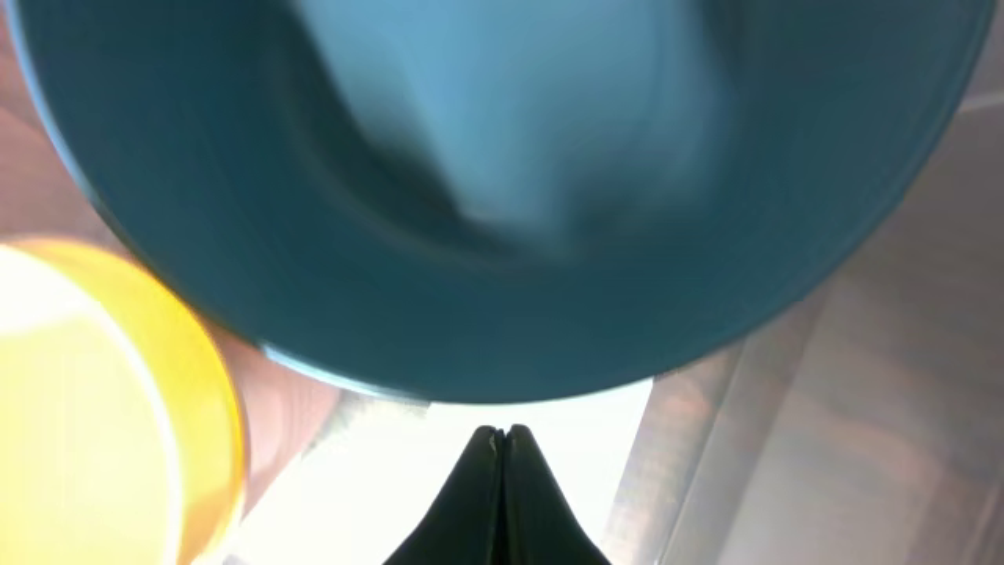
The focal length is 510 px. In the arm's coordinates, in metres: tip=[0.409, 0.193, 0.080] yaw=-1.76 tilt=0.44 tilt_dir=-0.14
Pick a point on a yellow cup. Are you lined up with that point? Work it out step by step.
Yellow cup: at (137, 352)
Where the gripper would land: (504, 381)
Gap right in the picture ≈ -0.063 m
Gap up in the picture ≈ 0.022 m
Picture right, in the arm's axes = (cos(yaw), sin(yaw)) = (cos(-1.76), sin(-1.76)) = (-0.188, -0.982)
Picture up, in the arm's axes = (-sin(yaw), cos(yaw)) = (0.982, -0.188)
Move = gap right * picture right + gap up * picture up = -0.063 * (-0.188, -0.982) + 0.022 * (0.982, -0.188) = (0.033, 0.058) m
Target = tip + move = (0.409, 0.193) + (0.033, 0.058) = (0.442, 0.251) m
Distance to move = sqrt(0.033^2 + 0.058^2) = 0.067 m
Lined up (within 0.02 m)? 0.067 >= 0.02, so no
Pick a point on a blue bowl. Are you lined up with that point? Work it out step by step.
Blue bowl: at (687, 140)
Where the gripper would land: (504, 381)
Gap right in the picture ≈ 0.051 m
Gap up in the picture ≈ 0.075 m
Picture right, in the arm's axes = (cos(yaw), sin(yaw)) = (cos(-1.76), sin(-1.76)) = (-0.188, -0.982)
Picture up, in the arm's axes = (-sin(yaw), cos(yaw)) = (0.982, -0.188)
Move = gap right * picture right + gap up * picture up = 0.051 * (-0.188, -0.982) + 0.075 * (0.982, -0.188) = (0.064, -0.064) m
Target = tip + move = (0.409, 0.193) + (0.064, -0.064) = (0.473, 0.129) m
Distance to move = sqrt(0.064^2 + (-0.064)^2) = 0.091 m
Lined up (within 0.02 m)? 0.091 >= 0.02, so no
